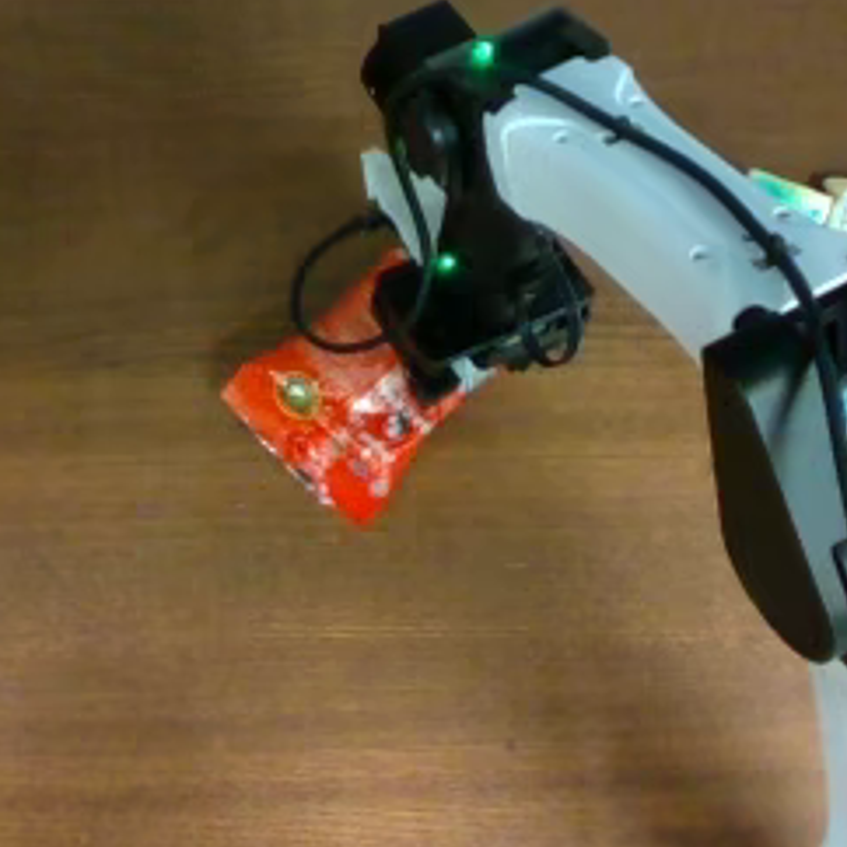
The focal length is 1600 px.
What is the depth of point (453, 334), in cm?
81.9
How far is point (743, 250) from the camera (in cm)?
55.3
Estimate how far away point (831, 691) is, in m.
0.598
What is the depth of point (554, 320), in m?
0.826
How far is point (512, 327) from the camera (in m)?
0.817
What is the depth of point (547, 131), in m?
0.636
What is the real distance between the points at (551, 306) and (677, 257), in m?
0.265
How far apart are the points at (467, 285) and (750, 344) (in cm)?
28.6
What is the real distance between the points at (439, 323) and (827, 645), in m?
0.323
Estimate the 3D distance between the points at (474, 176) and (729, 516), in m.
0.205
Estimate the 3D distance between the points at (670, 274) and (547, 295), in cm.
25.8
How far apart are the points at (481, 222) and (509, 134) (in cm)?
10.4
